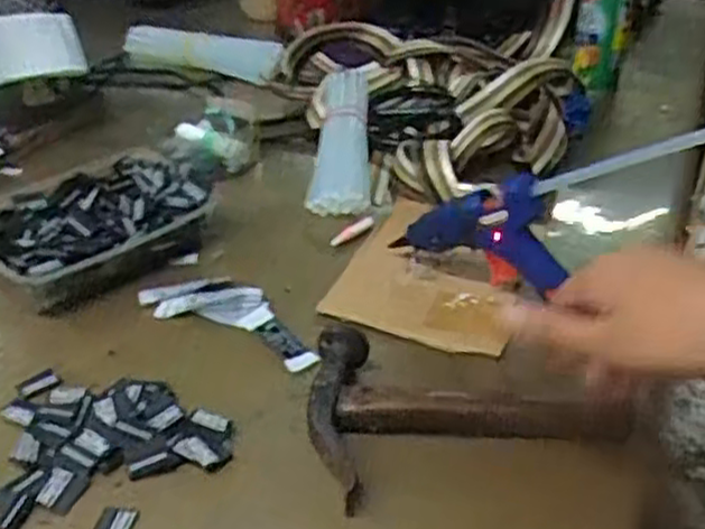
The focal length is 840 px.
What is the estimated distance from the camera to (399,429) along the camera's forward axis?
48.3 cm

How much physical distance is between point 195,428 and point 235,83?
505mm

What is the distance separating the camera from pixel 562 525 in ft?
1.41

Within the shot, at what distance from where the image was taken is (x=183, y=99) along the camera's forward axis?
36.96 inches

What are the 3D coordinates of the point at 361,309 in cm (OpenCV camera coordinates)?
(0.6, 3.1, 56.7)

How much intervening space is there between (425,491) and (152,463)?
14.9 cm

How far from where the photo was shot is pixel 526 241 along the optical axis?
1.837 ft

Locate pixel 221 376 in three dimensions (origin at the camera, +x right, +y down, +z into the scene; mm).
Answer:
(-82, 70, 524)

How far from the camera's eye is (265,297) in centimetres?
59.1

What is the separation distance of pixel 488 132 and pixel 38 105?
43.0 cm

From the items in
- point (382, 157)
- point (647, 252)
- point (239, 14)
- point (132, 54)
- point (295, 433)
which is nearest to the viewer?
point (647, 252)

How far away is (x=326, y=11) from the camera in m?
1.03

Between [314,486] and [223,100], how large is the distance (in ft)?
1.54

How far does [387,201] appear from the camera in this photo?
0.71 metres

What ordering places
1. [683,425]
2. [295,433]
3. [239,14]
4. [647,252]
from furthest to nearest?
1. [239,14]
2. [683,425]
3. [295,433]
4. [647,252]

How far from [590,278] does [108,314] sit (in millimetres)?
329

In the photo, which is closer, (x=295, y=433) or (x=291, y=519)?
(x=291, y=519)

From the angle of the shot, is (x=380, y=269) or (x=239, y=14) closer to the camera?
(x=380, y=269)

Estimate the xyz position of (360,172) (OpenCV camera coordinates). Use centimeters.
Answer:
(0.7, -7.8, 70.8)

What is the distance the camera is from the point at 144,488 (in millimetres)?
448

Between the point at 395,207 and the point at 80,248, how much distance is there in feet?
0.83

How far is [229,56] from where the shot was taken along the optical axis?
36.03 inches

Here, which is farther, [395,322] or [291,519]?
[395,322]
